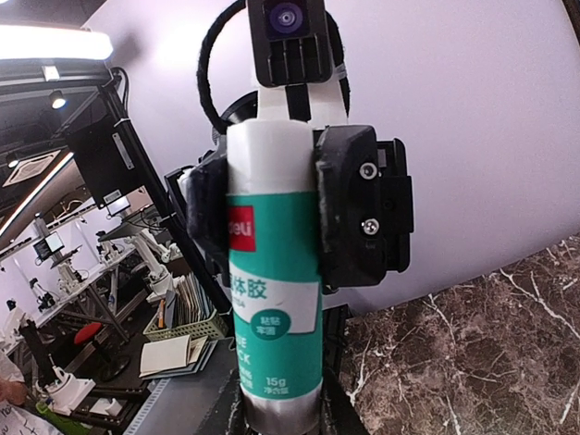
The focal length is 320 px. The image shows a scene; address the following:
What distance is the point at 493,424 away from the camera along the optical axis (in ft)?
0.941

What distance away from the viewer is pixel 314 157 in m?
0.074

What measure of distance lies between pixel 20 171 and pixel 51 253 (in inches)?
74.64

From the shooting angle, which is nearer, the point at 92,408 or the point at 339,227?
the point at 339,227

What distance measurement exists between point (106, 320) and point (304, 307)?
3.572 m

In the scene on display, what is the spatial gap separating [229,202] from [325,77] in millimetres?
93

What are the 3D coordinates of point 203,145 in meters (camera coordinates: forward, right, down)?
(0.641, -0.183, -0.151)

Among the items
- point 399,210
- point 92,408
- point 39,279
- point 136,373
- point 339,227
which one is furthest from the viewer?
point 39,279

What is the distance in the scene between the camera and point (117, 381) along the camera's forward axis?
211.0 centimetres

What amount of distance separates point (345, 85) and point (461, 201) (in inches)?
20.21

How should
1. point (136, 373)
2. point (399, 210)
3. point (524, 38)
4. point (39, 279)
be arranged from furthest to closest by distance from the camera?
point (39, 279) > point (136, 373) > point (524, 38) > point (399, 210)

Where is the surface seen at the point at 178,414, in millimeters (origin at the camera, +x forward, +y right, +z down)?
(565, -239, 425)

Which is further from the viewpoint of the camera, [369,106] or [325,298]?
[325,298]

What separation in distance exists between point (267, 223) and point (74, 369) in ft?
10.914

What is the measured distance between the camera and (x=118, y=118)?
639 millimetres

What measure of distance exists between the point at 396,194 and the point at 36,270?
376.7cm

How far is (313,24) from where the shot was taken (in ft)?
0.411

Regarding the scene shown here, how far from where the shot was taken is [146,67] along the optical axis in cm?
59.8

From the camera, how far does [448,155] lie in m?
0.546

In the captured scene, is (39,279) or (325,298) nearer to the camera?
(325,298)

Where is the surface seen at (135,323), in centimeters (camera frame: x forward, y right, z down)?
(311.2, -171.5, 118.0)

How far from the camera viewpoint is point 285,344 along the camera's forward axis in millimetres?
70

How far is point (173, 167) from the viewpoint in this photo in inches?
26.53
